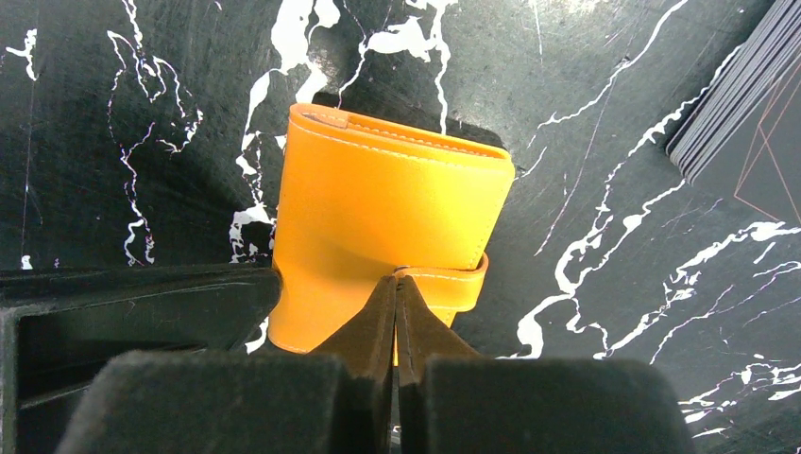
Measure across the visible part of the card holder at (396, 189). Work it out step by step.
Real size ≈ 7.6 cm
Opposite edges: (276, 225), (483, 250)
Size in pixels = √((483 − 276)² + (250 − 225)²) = 209 px
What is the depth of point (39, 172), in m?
0.15
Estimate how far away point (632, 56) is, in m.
0.13
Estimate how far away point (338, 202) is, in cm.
13.6
